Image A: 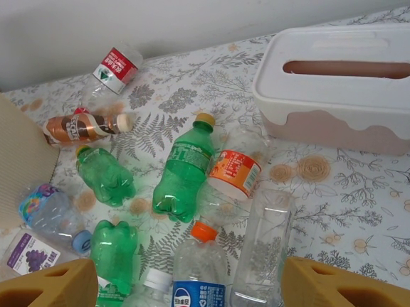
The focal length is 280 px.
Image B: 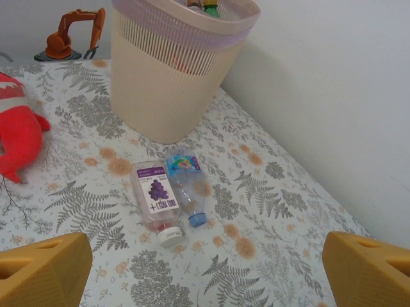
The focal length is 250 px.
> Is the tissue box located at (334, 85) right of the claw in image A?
Yep
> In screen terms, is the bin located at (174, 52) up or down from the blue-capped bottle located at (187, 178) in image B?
Up
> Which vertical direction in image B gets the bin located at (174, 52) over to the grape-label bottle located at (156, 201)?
Down
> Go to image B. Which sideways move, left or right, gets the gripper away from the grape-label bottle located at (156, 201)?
Right
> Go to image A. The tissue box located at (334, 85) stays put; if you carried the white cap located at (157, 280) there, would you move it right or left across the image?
Right
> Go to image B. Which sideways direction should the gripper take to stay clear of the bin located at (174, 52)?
Right
